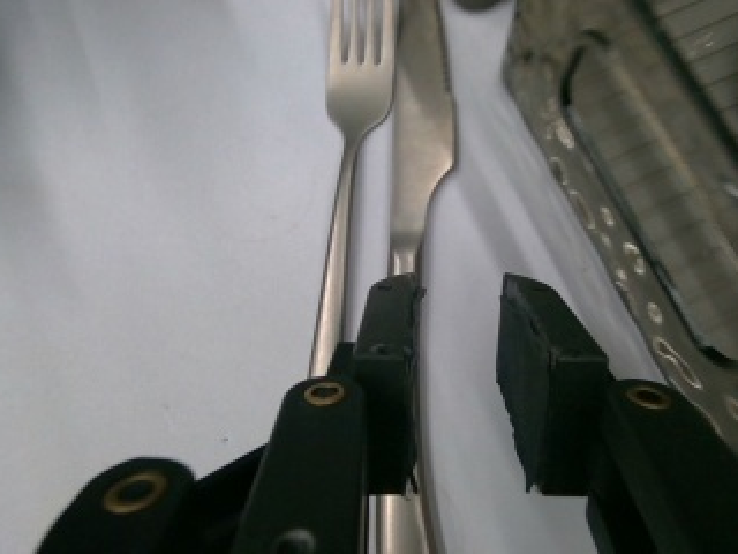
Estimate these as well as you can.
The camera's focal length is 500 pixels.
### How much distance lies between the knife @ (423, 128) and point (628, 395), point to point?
128 mm

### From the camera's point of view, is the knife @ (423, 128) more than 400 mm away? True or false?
false

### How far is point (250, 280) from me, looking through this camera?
168 mm

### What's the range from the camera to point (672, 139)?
99 mm

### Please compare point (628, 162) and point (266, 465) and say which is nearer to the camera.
point (266, 465)

